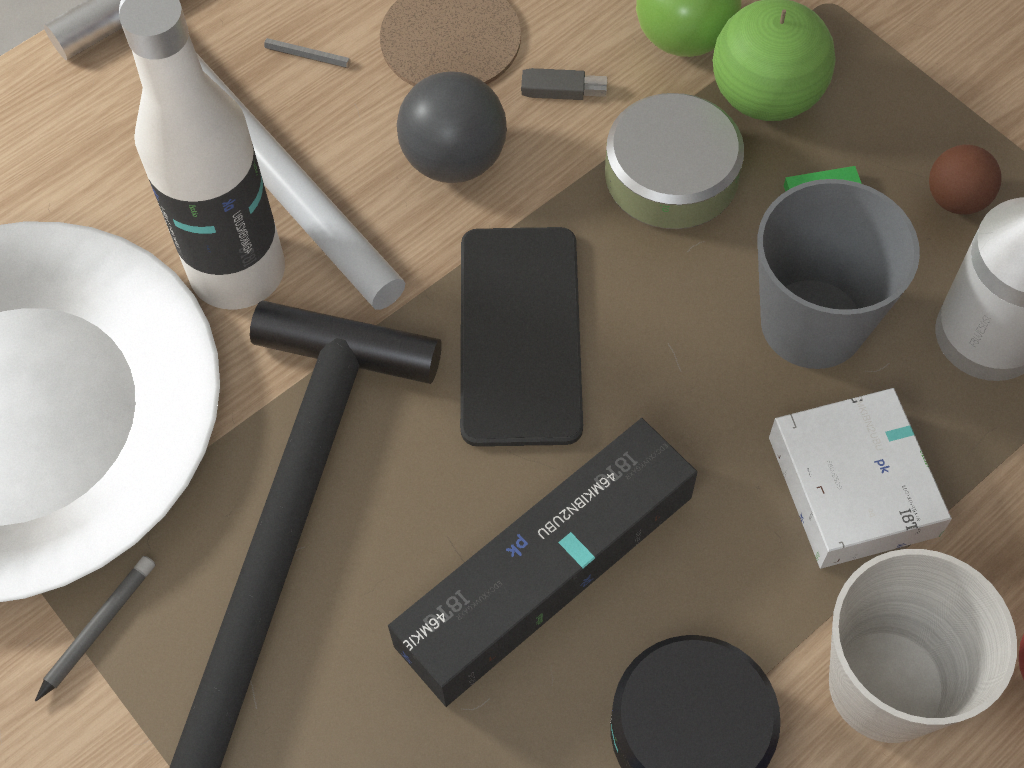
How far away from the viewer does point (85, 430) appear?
33.97 inches

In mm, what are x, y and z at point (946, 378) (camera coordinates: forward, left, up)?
(874, -256, 3)

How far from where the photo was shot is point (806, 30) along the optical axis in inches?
35.84

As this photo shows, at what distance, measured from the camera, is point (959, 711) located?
0.729 meters

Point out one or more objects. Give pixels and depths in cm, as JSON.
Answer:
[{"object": "plug", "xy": [561, 84], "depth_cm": 96.7}, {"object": "coaster", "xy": [450, 38], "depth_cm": 99.7}]

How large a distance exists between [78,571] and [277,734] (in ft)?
0.463

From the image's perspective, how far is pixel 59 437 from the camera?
0.861 m

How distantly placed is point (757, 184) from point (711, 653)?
32.4cm

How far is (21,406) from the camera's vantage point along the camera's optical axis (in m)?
0.871

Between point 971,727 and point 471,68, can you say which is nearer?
point 971,727

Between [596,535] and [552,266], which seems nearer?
[596,535]

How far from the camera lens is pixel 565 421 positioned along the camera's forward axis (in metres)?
0.856

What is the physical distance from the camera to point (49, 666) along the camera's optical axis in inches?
31.61

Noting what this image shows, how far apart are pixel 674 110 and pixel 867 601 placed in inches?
13.22

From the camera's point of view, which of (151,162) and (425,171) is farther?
(425,171)

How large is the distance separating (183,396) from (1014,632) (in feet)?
1.544

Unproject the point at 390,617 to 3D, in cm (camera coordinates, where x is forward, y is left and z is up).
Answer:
(81.1, 6.6, -12.8)

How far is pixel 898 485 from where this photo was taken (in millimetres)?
813
